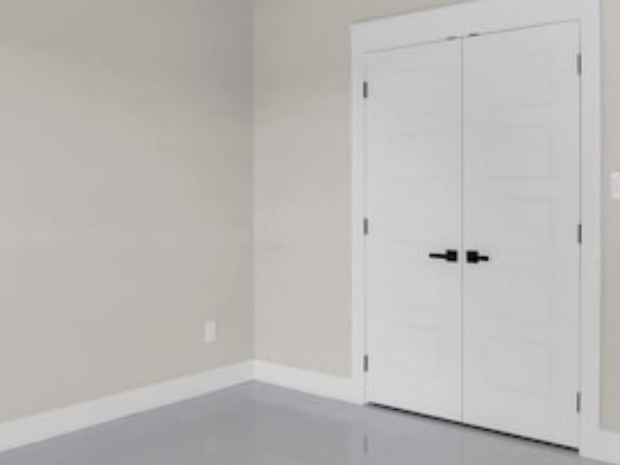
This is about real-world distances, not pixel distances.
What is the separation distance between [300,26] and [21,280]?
2369 mm

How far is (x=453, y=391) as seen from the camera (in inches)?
158

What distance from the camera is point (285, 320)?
4752 mm

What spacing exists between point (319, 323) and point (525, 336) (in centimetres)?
136

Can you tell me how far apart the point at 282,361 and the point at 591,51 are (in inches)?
107

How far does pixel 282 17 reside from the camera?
4647mm

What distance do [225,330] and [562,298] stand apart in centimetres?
215

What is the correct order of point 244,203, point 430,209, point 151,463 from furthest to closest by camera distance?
1. point 244,203
2. point 430,209
3. point 151,463

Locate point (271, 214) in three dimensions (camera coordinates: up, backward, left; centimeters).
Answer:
(14, -479, 27)

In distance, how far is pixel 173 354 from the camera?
4.36 metres

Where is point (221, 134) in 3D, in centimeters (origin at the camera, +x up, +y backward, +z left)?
(66, -462, 59)

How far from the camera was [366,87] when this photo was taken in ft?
14.0

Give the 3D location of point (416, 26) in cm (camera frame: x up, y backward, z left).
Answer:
(121, -400, -62)

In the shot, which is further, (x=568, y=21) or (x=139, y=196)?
(x=139, y=196)

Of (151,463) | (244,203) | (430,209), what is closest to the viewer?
(151,463)

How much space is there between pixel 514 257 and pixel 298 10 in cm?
214

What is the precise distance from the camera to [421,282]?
412 cm

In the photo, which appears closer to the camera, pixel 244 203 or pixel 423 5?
pixel 423 5

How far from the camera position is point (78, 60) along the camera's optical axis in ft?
12.3

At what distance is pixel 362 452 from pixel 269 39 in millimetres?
2732

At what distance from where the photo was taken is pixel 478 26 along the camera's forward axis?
3.78 m

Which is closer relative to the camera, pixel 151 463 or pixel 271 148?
pixel 151 463

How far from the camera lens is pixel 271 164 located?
4769 millimetres
